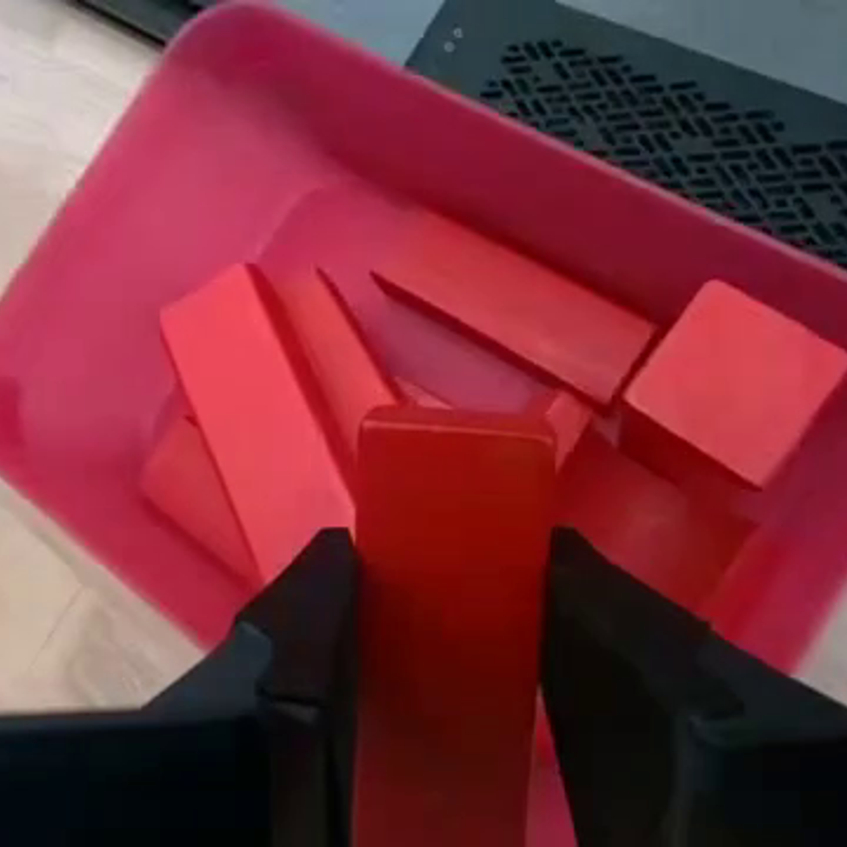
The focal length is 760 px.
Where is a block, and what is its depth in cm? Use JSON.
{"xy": [450, 271], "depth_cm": 20.7}
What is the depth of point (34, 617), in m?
0.24
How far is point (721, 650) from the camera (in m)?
0.07
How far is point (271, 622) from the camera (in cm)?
7.5
